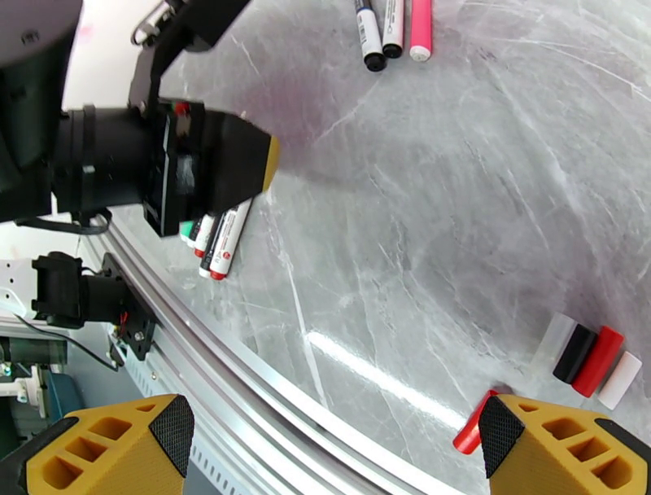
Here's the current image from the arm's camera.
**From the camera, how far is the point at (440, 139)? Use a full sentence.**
The distance from the camera to the point at (440, 139) is 20.8 centimetres.

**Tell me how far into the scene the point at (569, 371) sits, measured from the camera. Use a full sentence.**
The distance from the camera to the point at (569, 371) is 13.9 centimetres.

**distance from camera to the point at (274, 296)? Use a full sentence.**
Relative to the camera, the point at (274, 296) sits at a depth of 26.4 centimetres.

